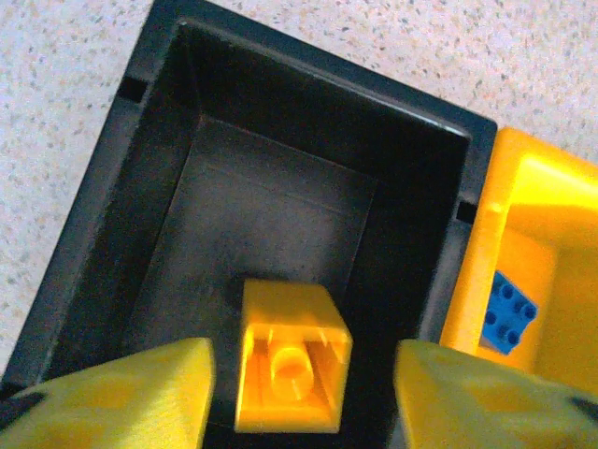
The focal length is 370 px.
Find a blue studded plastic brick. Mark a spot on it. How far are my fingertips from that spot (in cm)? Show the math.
Where the fingertips would meet: at (303, 357), depth ~ 9.3 cm
Blue studded plastic brick: at (509, 312), depth ~ 18.4 cm
Forward = object depth - fingertip depth = 18.4 - 9.3 = 9.1 cm
Right of the fingertips ~ 10.6 cm
Down from the fingertips ~ 1.1 cm
Distance = sqrt(forward**2 + right**2 + down**2) = sqrt(9.1**2 + 10.6**2 + 1.1**2) = 14.0 cm
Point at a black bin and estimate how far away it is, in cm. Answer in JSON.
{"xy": [254, 156], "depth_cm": 18.6}
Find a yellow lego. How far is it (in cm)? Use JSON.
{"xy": [297, 341], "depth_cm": 11.6}
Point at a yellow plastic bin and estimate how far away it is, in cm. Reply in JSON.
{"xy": [534, 233], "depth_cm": 19.7}
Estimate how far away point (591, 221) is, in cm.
15.8
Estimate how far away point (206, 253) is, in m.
0.179
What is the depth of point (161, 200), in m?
0.160
